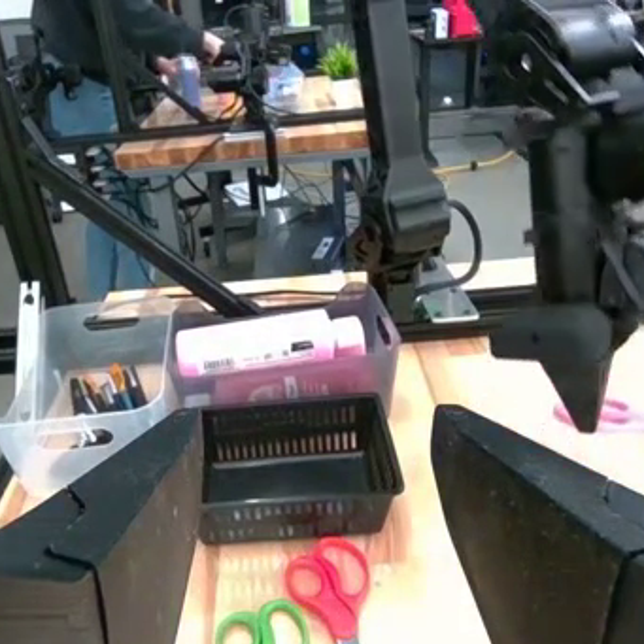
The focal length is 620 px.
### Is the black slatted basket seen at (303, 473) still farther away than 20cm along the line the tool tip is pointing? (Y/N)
Y

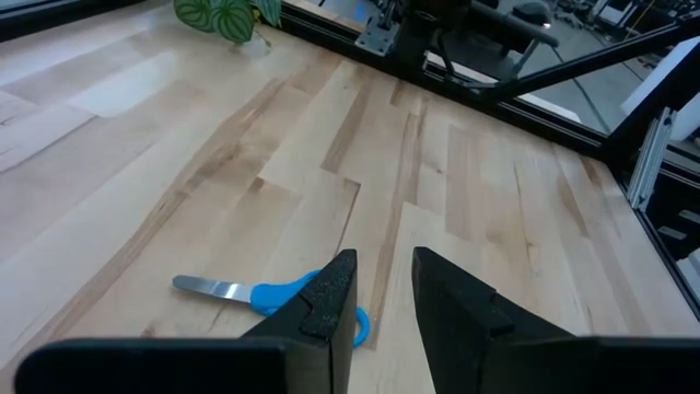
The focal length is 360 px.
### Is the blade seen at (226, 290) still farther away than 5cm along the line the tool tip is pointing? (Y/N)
Y

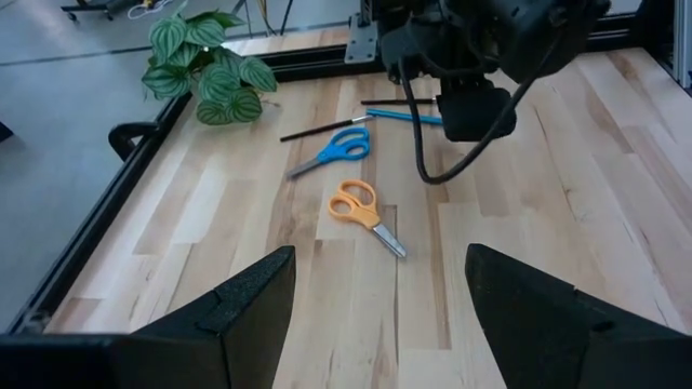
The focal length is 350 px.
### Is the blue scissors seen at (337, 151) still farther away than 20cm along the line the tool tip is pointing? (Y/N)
Y

